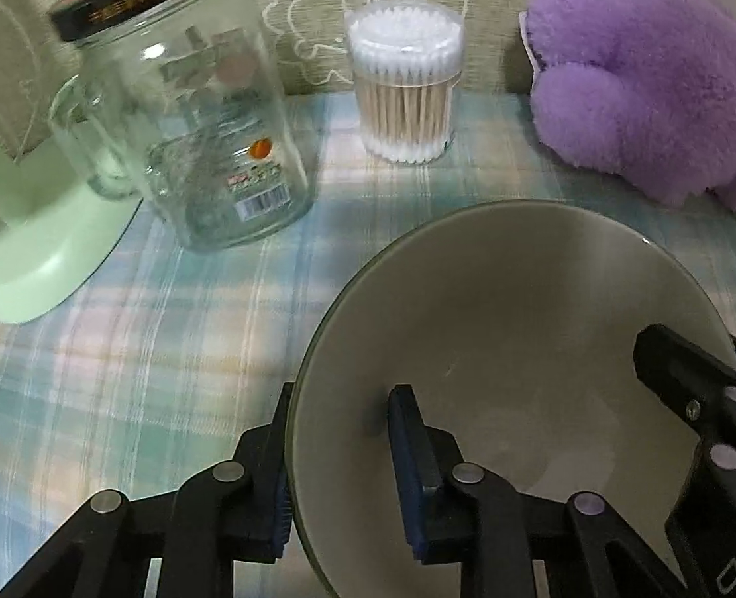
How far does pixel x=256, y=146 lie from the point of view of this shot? 14.4 cm
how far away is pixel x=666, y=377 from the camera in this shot 9.8 cm
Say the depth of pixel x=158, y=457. 15.2 cm
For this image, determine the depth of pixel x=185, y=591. 4.5 cm
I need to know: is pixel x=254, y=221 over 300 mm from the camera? no
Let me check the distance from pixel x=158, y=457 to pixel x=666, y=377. 19.5 cm
